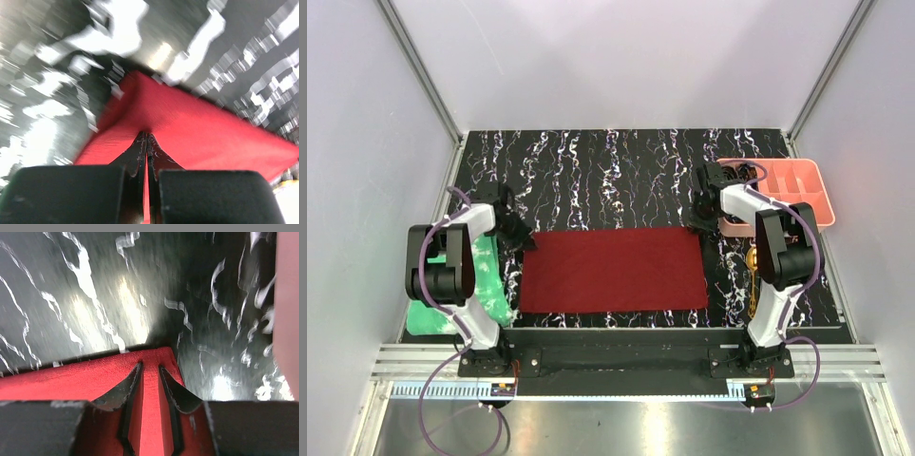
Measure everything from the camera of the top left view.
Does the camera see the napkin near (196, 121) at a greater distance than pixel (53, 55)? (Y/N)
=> Y
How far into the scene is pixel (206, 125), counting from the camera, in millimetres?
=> 178 mm
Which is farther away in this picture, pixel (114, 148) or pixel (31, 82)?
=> Pixel (114, 148)
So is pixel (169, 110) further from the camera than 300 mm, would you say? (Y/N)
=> N
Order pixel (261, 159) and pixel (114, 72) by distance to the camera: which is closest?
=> Pixel (114, 72)
